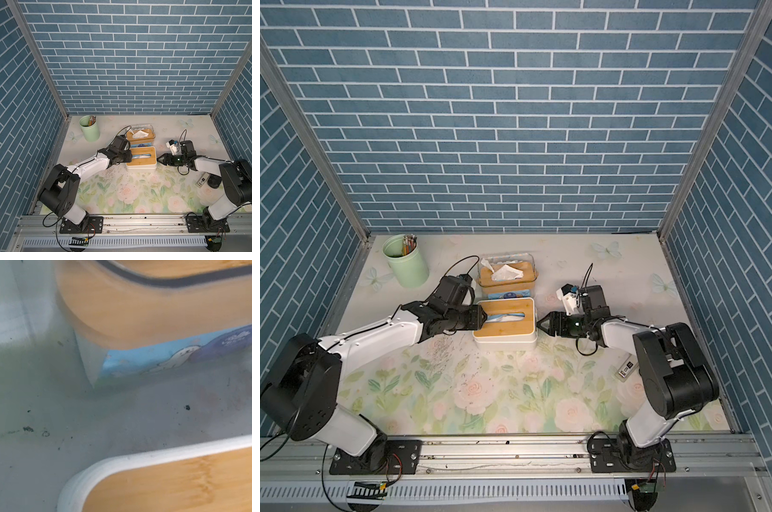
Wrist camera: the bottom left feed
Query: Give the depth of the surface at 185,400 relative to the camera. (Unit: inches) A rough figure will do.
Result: The distance from the camera to the surface at 185,400 is 8 inches.
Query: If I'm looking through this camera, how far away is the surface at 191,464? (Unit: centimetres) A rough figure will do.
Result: Looking through the camera, the surface at 191,464 is about 9 centimetres away.
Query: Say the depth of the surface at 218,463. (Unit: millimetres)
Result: In camera coordinates, the surface at 218,463 has a depth of 89 millimetres.
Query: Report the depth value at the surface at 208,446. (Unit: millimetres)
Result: The depth of the surface at 208,446 is 91 millimetres.
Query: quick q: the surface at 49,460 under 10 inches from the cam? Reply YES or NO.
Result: YES
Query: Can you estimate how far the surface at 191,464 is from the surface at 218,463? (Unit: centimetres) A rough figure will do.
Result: A straight line from the surface at 218,463 to the surface at 191,464 would be 1 centimetre long.
